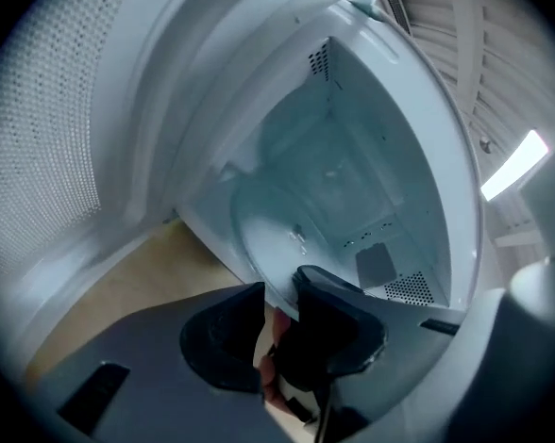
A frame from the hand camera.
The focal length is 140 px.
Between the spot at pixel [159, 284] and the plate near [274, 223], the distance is 7 inches.
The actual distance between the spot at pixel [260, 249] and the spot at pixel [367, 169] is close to 11 inches.
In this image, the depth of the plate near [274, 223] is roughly 9 inches.
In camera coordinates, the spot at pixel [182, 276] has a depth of 6 inches.
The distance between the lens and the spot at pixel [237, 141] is 4 inches.
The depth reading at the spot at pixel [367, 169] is 11 inches.
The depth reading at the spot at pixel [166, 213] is 5 inches.
